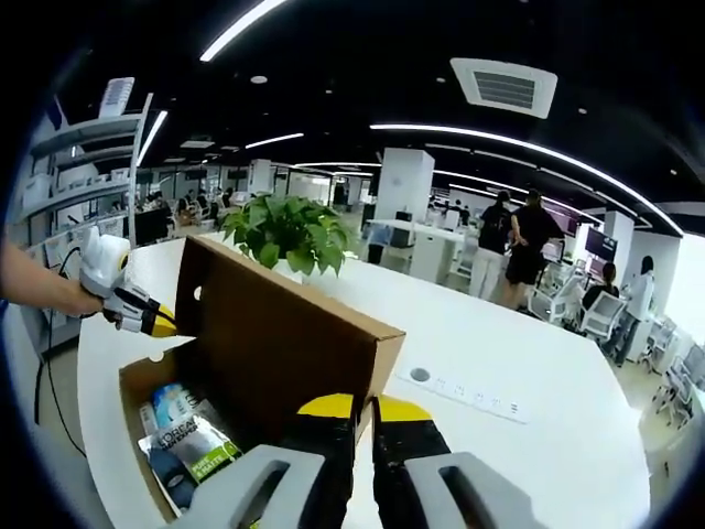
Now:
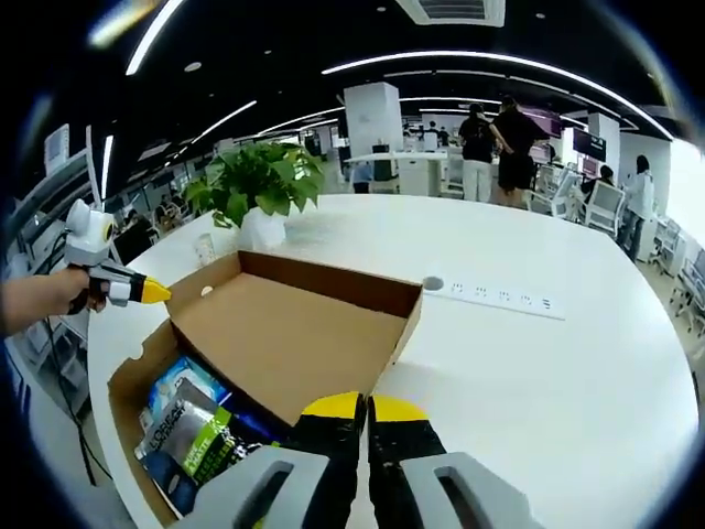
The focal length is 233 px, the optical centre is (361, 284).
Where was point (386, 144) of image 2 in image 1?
[409, 213]
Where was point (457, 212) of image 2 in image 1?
[458, 306]
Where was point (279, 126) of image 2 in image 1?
[316, 164]
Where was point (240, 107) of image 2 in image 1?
[287, 135]
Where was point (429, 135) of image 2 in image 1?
[452, 212]
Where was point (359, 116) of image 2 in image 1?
[392, 178]
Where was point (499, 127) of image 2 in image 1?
[519, 219]
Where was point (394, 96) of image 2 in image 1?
[430, 166]
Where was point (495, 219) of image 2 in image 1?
[490, 320]
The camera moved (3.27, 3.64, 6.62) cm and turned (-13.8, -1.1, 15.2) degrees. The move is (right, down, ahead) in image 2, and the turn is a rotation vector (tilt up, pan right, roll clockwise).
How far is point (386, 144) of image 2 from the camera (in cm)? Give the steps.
Match in image 1: (409, 213)
Lens distortion: too large to triangulate
Depth by eye ~ 434.3 cm
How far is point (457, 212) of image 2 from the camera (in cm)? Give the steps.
Match in image 1: (458, 306)
Lens distortion: too large to triangulate
Depth by eye ~ 69.3 cm
